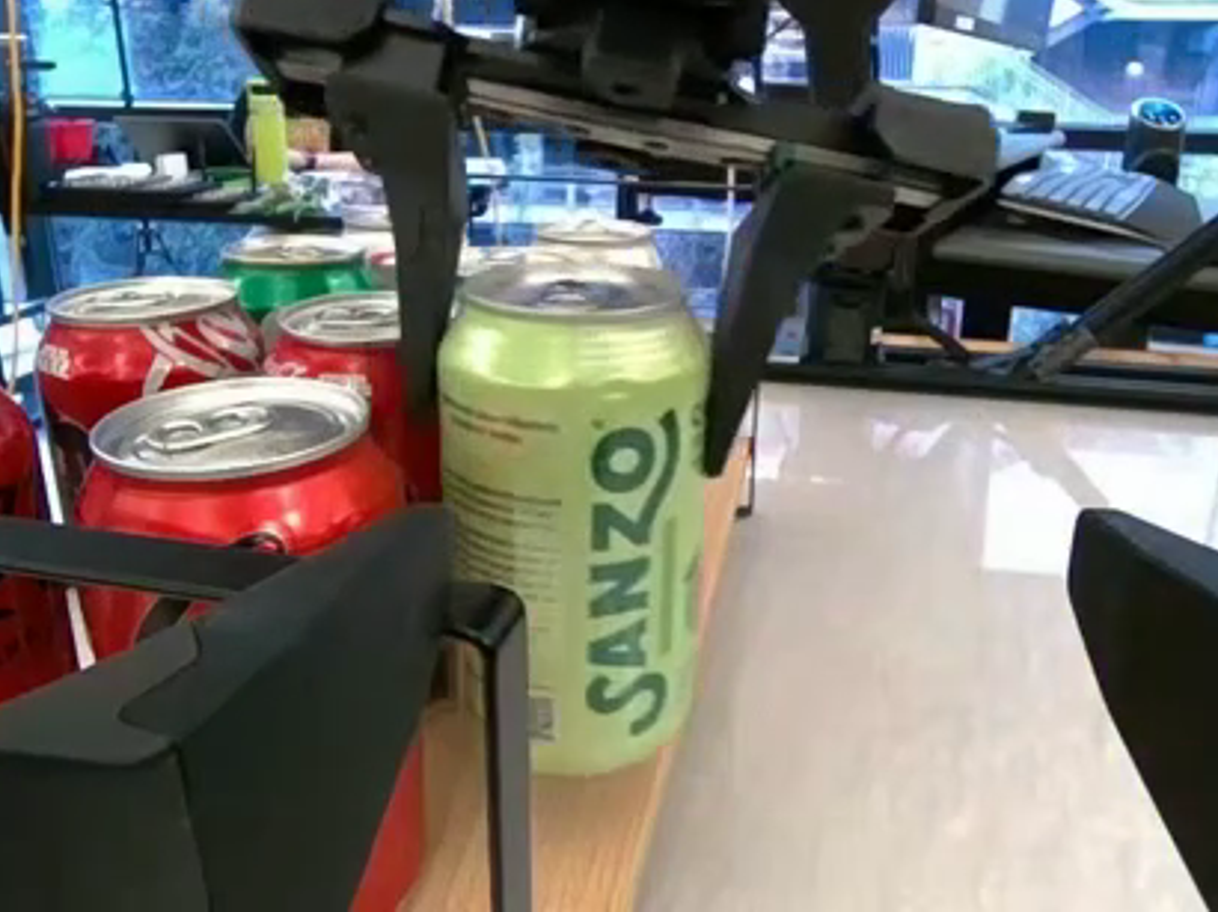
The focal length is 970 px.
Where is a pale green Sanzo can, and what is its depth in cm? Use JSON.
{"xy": [577, 363], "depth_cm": 20.5}
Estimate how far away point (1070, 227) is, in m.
1.079
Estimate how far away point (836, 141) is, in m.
0.241
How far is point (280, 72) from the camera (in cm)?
22.9
